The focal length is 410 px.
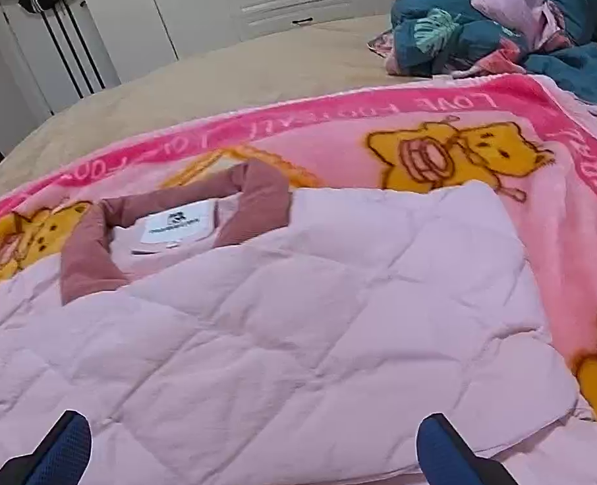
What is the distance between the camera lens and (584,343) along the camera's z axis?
220 millimetres

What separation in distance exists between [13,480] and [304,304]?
0.603ft

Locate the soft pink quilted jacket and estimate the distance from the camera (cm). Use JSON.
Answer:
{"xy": [290, 321], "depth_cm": 22.5}

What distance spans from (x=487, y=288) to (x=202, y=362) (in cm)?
16.9

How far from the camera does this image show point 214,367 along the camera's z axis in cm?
20.7

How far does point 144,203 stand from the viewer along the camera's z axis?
0.438 meters

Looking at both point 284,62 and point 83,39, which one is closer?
point 284,62

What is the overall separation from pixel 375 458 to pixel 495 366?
3.05 inches

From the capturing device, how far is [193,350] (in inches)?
8.63

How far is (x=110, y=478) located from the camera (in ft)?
0.543

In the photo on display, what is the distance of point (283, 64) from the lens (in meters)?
1.010

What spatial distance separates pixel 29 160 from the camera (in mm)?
936

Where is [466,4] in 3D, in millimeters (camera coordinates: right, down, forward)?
(347, -491, 668)

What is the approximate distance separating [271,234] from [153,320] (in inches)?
4.04

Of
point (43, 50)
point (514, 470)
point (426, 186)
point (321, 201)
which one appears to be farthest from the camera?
point (43, 50)

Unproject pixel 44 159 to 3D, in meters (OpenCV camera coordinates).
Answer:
(-0.642, -0.241, 0.884)

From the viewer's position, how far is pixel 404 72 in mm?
719

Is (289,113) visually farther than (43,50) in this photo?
No
